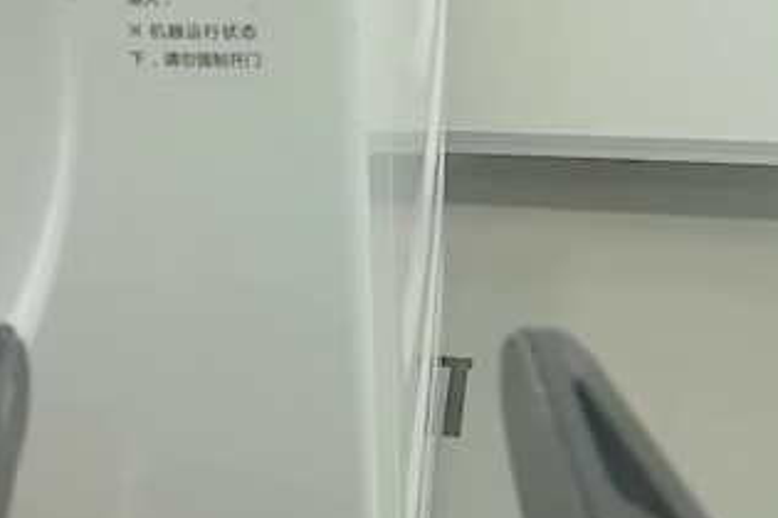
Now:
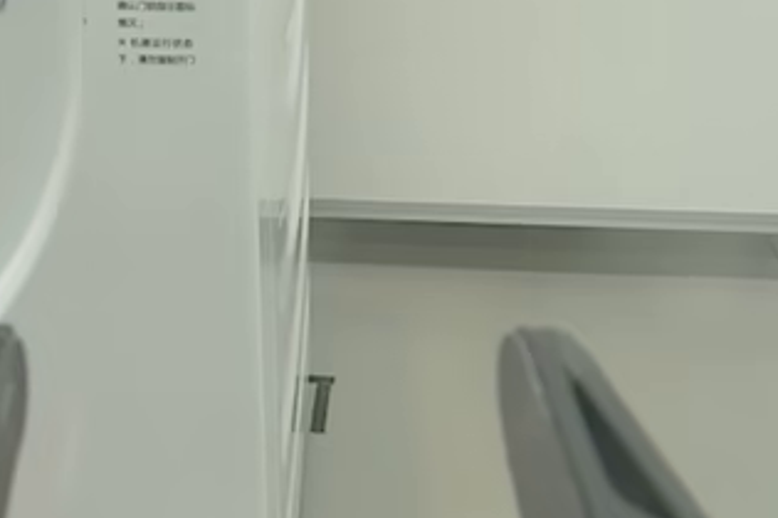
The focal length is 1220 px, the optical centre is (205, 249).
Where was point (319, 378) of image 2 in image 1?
[454, 360]
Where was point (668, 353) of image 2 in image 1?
out of view
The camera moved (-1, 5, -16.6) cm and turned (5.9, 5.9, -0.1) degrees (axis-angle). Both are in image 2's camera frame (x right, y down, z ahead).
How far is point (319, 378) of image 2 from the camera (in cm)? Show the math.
Match in image 1: (454, 360)
Lens distortion: small
Without the rotation = (454, 360) rotated by (-5.9, -5.9, 0.1) degrees = (328, 486)
Shift in y = 486 - 378 = 108 px
Pixels from centre = 486 - 249 = 237 px
Depth = (focal length * move down - pixels from centre * move ahead) / shift = (1220 * 5 - 237 * (-16.6)) / 108 = (6100 - (-3934.2)) / 108 = 10034.2 / 108 = 92.9 cm
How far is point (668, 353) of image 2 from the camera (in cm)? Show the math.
Match in image 1: out of view, so can't triangulate
Depth by eye: about 95.3 cm
